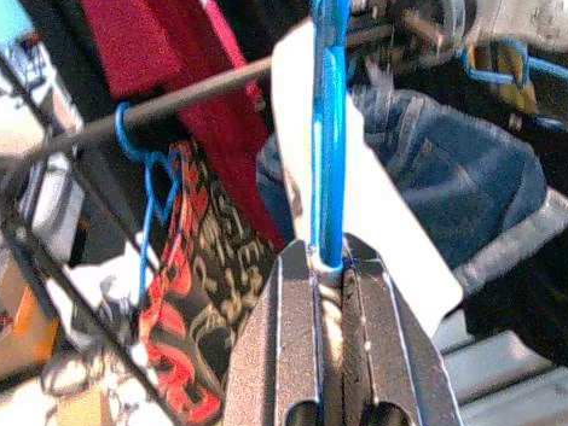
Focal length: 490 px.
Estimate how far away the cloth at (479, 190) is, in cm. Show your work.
Actual size ≈ 19.9 cm
Opposite edges: (414, 92), (524, 257)
Apparent size = √((524 - 414)² + (257 - 92)²) = 198 px
Distance from the camera = focal length · actual size / apparent size = 490 · 19.9 / 198 = 49.2 cm
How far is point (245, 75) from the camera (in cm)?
49.3
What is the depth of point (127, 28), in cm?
51.3
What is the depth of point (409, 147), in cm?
50.1
